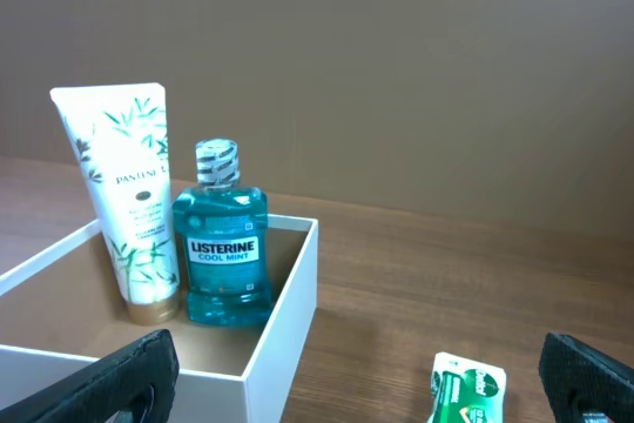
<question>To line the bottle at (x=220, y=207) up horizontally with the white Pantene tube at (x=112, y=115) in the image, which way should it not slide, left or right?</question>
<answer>right</answer>
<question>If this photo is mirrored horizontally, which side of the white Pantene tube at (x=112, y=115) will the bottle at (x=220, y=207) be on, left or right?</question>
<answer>left</answer>
